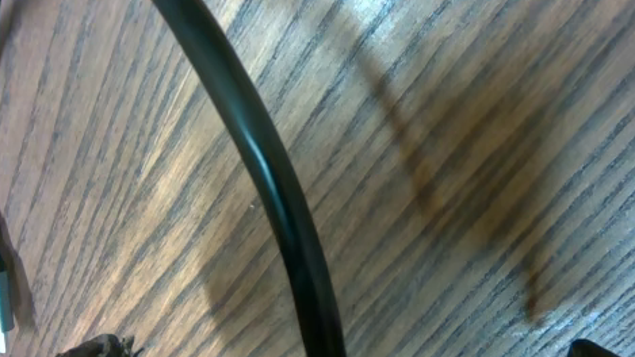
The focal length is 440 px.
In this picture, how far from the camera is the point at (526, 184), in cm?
9.8
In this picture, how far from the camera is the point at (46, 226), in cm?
14.4
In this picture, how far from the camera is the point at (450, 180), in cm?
10.3
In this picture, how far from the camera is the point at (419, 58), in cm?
9.8
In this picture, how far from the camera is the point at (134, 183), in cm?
12.9
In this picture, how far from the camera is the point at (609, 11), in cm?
8.5
